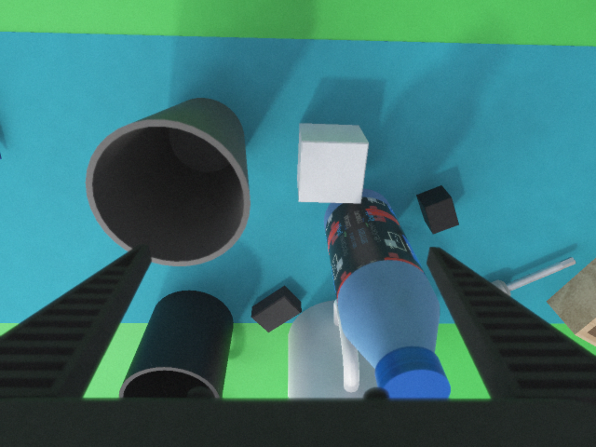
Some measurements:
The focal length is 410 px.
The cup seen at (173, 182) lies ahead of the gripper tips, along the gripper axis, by 121 mm.
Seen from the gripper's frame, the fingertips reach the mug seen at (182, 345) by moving 78 mm left, 136 mm down and 90 mm forward.
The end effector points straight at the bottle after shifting 45 mm right and 49 mm down.
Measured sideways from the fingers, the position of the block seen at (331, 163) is 24 mm right.
